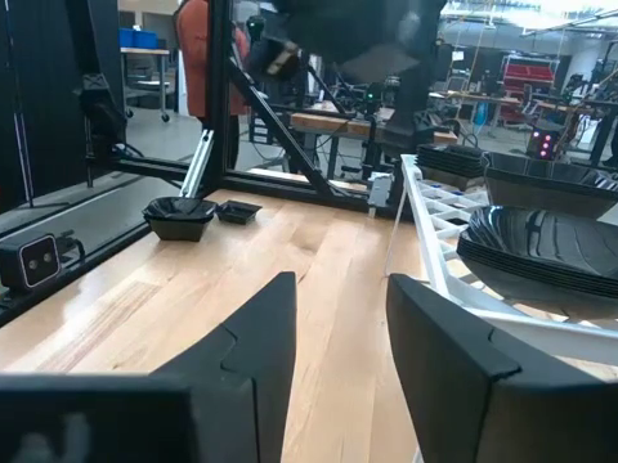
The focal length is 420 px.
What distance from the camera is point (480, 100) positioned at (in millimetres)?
4217

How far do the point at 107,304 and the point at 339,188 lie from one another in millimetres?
482

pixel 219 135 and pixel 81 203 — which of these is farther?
pixel 81 203

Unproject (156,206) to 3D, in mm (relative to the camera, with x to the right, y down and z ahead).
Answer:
(-214, -35, 581)

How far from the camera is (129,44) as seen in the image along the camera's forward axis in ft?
12.50

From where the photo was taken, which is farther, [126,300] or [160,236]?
[160,236]

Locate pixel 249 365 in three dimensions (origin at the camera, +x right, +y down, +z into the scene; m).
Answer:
(-0.009, 0.020, 0.061)

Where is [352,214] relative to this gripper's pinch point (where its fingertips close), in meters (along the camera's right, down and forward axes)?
(0.069, -0.050, 0.646)

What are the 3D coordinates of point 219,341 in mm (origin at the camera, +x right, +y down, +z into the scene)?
(-15, 18, 68)

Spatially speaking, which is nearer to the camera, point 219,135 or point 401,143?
point 401,143

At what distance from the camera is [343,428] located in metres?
0.30

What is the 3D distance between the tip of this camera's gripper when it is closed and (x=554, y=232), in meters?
0.18

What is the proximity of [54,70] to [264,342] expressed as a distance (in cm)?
303.5

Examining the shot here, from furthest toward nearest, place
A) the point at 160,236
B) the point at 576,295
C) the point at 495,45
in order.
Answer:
the point at 495,45, the point at 160,236, the point at 576,295

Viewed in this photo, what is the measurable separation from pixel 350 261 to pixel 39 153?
2629 millimetres

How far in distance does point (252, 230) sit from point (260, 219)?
2.15 inches

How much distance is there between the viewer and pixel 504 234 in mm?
226

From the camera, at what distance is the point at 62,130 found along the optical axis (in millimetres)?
2633

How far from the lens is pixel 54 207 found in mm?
2565

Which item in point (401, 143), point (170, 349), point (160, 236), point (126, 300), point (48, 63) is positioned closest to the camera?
point (170, 349)

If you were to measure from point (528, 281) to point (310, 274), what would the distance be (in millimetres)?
342

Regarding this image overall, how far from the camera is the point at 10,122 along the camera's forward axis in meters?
2.27

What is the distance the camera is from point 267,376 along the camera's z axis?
0.211ft

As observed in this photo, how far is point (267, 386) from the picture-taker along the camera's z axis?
2.56 inches

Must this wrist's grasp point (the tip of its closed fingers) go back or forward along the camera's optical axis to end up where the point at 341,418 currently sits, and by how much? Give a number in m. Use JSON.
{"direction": "forward", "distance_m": 0.201}

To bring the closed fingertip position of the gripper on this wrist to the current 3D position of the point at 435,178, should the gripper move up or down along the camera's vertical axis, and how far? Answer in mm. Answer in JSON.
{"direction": "up", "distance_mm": 73}

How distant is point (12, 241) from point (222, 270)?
0.704ft
